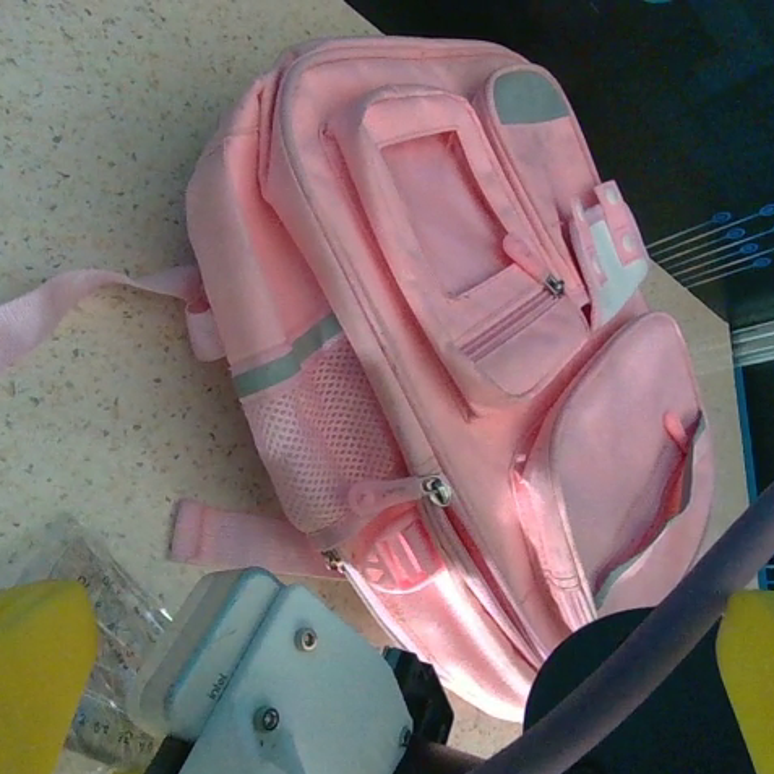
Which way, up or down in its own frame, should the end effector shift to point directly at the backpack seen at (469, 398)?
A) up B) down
B) down
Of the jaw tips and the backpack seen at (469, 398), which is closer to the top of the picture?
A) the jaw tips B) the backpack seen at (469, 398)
B) the backpack seen at (469, 398)
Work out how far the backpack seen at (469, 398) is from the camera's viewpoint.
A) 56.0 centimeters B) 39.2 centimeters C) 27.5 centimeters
C) 27.5 centimeters
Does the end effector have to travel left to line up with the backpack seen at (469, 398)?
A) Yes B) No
B) No
